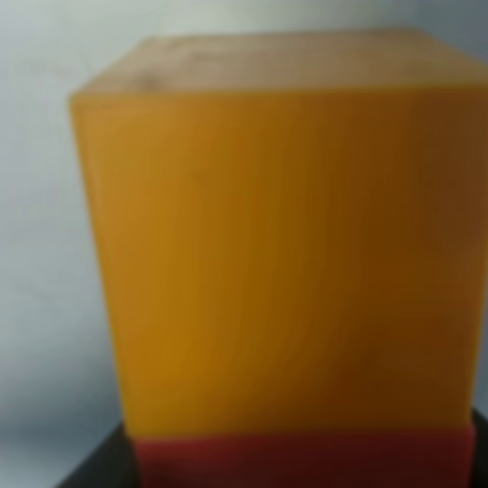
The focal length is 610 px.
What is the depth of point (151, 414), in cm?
8.3
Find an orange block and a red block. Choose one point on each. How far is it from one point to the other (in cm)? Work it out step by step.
Orange block: at (288, 244), depth ≈ 7.1 cm
Red block: at (304, 460), depth ≈ 8.6 cm
Gap across the image ≈ 3.0 cm
Depth gap = 8.6 - 7.1 = 1.5 cm
Distance = √(gap across the image² + depth gap²) = √(3.0² + 1.5²) = 3.4 cm
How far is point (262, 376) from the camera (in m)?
0.08
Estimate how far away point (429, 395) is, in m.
0.08
